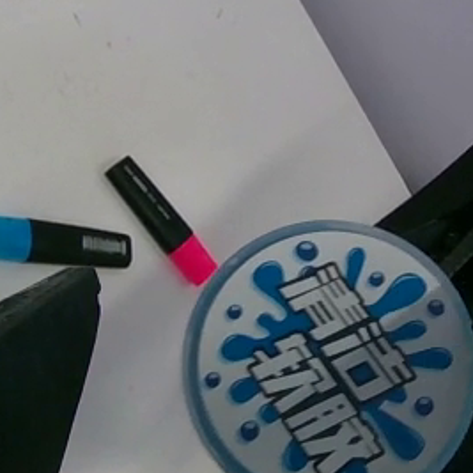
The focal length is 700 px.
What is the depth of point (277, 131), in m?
0.629
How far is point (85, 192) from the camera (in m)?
0.469
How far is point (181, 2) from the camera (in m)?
0.587
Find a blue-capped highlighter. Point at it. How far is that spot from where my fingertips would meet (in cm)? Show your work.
Where the fingertips would meet: pixel (281, 290), depth ~ 14.9 cm
Blue-capped highlighter: pixel (48, 240), depth ~ 42.3 cm
Ahead = object depth - fingertip depth = 42.3 - 14.9 = 27.4 cm
Right of the fingertips ~ -15.3 cm
Down from the fingertips ~ 0.0 cm
Straight-line distance = sqrt(ahead**2 + right**2 + down**2) = sqrt(27.4**2 + (-15.3)**2 + 0.0**2) = 31.4 cm
